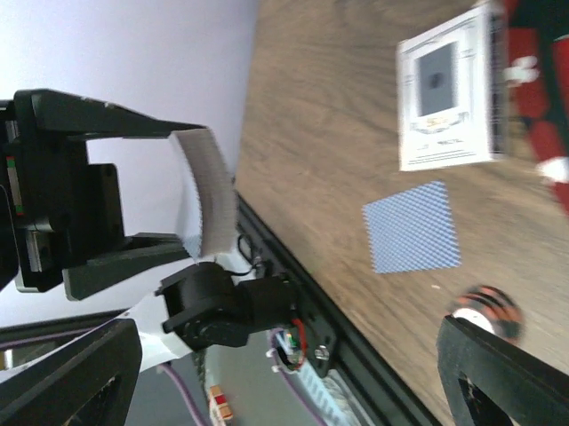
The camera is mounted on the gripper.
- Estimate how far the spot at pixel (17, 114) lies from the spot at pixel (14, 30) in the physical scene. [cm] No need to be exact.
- 40 cm
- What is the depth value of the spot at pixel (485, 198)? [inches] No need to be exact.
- 9 in
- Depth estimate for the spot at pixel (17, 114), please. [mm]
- 166 mm
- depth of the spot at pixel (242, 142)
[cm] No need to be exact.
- 57 cm
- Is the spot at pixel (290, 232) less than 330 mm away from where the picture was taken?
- No
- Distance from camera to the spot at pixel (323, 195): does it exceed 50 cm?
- No
